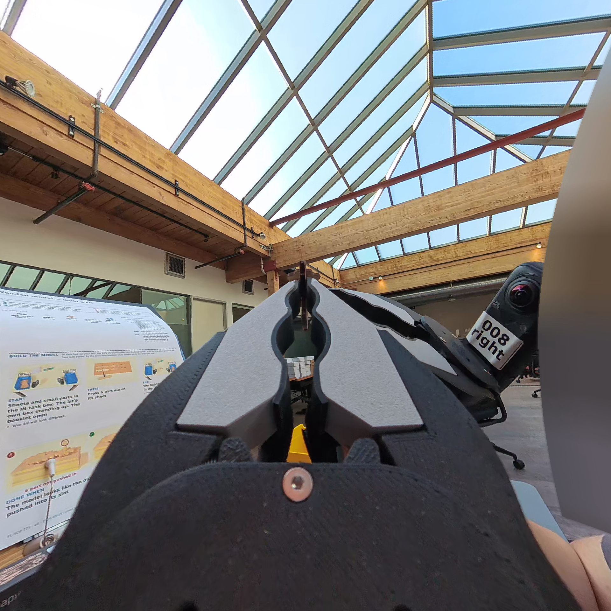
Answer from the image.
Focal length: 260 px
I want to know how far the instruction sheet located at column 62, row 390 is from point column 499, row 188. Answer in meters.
5.12 m.

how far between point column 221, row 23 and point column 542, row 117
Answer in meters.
5.83 m.

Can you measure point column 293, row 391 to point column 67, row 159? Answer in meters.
3.58 m.

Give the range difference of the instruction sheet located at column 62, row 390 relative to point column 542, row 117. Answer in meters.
-4.49 m.

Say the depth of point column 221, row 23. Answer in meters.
2.97 m.

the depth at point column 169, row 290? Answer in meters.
4.71 m.

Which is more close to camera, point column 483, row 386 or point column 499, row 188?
Point column 483, row 386.

